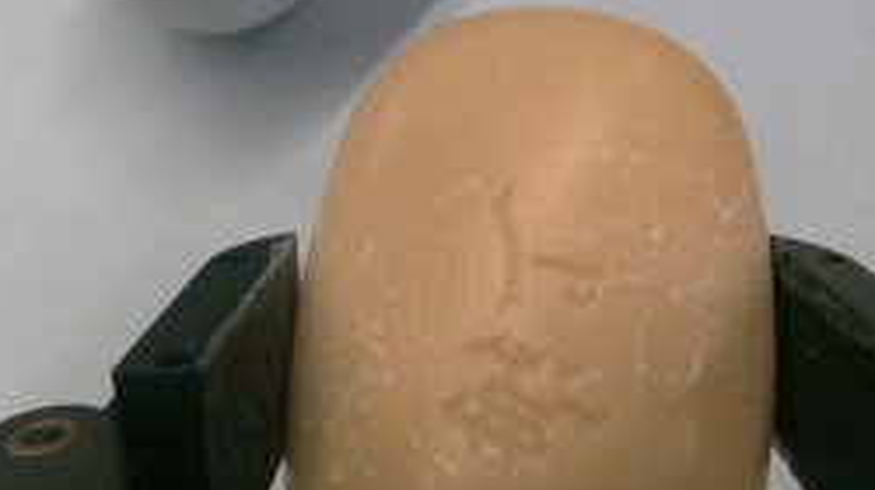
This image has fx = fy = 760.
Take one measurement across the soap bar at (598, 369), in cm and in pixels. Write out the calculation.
Physical span ≈ 5.7 cm
Opposite edges: (295, 369), (771, 369)
Span in the image = 771 − 295 = 476 px
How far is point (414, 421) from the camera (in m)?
0.081
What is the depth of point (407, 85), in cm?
9.8
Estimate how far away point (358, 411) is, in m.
0.084
